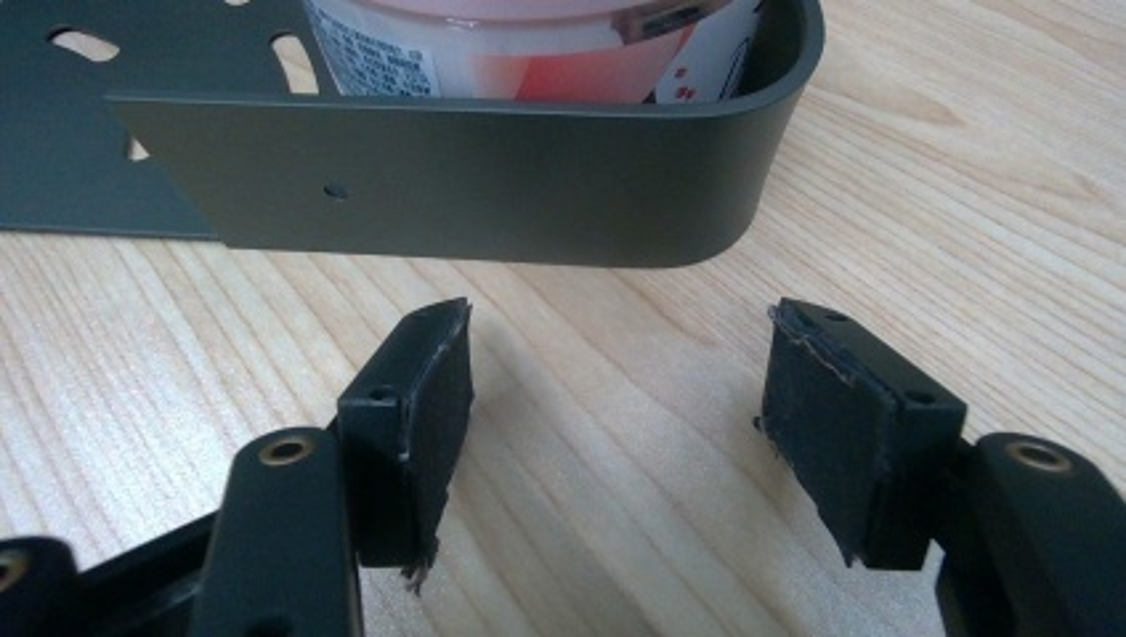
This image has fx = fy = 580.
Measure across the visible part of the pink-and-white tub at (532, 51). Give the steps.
True size: about 7.5 cm
Opposite edges: (322, 51), (744, 51)
Size in pixels = 744 - 322 = 422 px
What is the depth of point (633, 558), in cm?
9.6
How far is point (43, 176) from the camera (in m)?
0.139
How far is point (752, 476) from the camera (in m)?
0.102
